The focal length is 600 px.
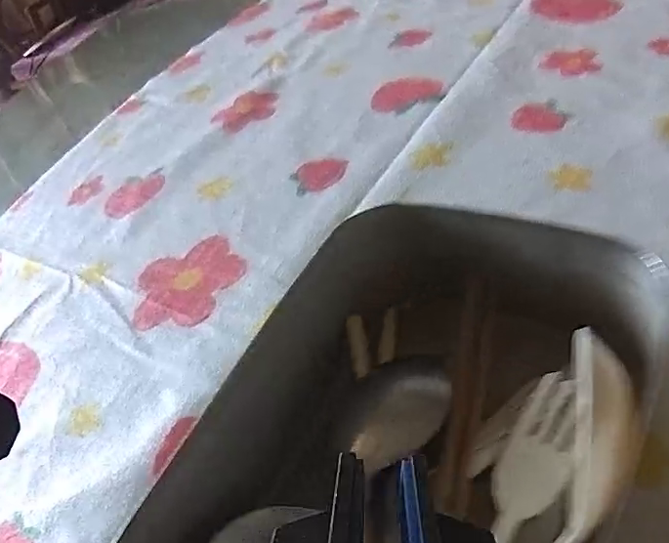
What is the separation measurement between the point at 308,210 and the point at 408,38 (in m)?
0.223

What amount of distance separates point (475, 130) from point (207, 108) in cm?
23.3

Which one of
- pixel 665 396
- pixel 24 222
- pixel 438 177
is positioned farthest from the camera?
pixel 24 222

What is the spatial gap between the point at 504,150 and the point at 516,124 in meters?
0.028

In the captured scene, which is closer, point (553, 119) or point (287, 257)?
point (287, 257)

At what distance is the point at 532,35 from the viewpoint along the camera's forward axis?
423mm

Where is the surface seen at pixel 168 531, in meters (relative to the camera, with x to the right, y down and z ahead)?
(-0.052, 0.078, 0.166)

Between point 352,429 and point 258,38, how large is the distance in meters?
0.476

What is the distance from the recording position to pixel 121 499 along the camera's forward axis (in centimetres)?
22.7

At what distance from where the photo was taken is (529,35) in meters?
0.424

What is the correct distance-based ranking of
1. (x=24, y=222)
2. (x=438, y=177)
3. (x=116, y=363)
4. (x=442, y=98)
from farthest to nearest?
1. (x=24, y=222)
2. (x=442, y=98)
3. (x=438, y=177)
4. (x=116, y=363)

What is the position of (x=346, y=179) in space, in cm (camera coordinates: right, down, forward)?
(0.6, -5.3, 34.2)

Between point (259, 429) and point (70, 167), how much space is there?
38.4 cm

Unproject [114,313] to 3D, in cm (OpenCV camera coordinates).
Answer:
(-12.2, 2.1, 31.7)

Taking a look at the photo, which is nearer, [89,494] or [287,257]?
[89,494]

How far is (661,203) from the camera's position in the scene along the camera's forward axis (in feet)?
0.855

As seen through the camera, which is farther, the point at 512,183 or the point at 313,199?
the point at 313,199

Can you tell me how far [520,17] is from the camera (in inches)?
17.84

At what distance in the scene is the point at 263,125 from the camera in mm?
421

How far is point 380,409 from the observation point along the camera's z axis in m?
0.199

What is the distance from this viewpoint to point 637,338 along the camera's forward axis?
0.188 meters

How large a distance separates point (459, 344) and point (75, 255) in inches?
10.65

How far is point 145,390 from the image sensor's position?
268 millimetres
